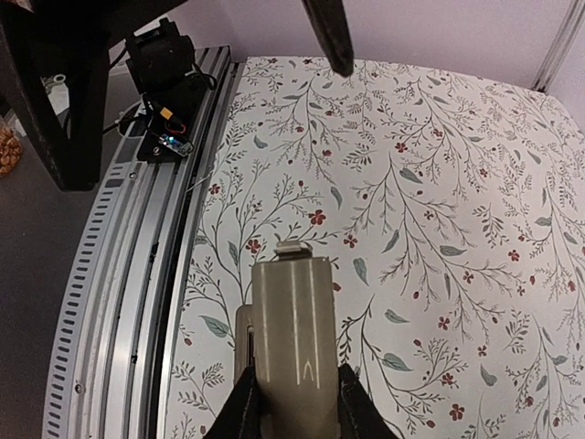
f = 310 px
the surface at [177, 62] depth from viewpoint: 33.9 cm
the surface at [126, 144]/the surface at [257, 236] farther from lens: the surface at [126, 144]
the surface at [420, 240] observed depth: 32.9 cm
